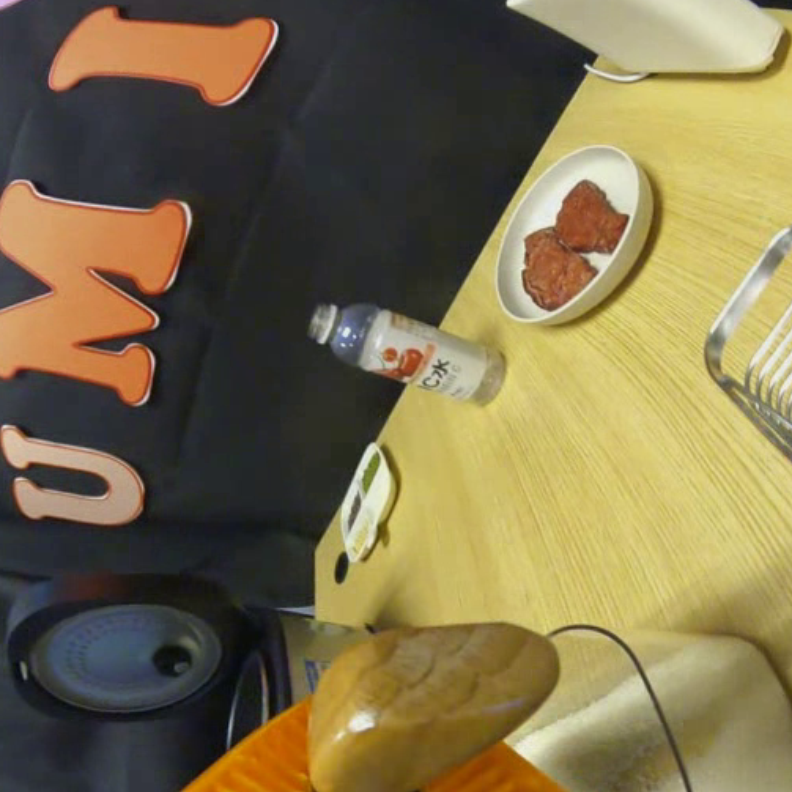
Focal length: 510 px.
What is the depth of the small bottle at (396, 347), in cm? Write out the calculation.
True size ≈ 18.8 cm
Endpoints: (310, 319), (502, 382)
Size in the image = √((502 - 310)² + (382 - 319)²) = 202 px
Distance from the camera = focal length × true size / size in the image = 510 × 18.8 / 202 = 47.5 cm
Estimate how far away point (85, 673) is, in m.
0.404
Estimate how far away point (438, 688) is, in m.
0.079
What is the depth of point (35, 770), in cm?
81.7
